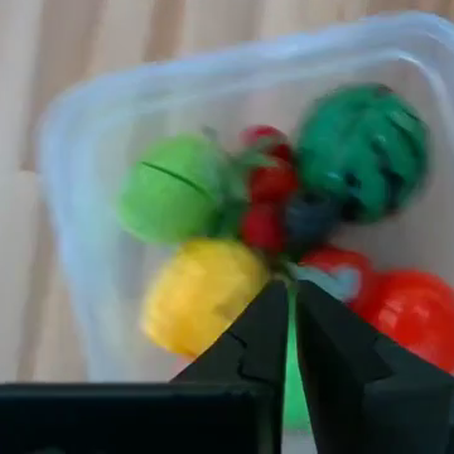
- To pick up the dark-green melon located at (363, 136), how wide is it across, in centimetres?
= 5.9
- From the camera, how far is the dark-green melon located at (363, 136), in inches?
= 6.9
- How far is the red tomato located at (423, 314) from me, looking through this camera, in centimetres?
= 16.5
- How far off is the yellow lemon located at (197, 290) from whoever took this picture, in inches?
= 6.5
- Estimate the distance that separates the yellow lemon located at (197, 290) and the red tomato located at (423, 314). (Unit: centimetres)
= 9.2
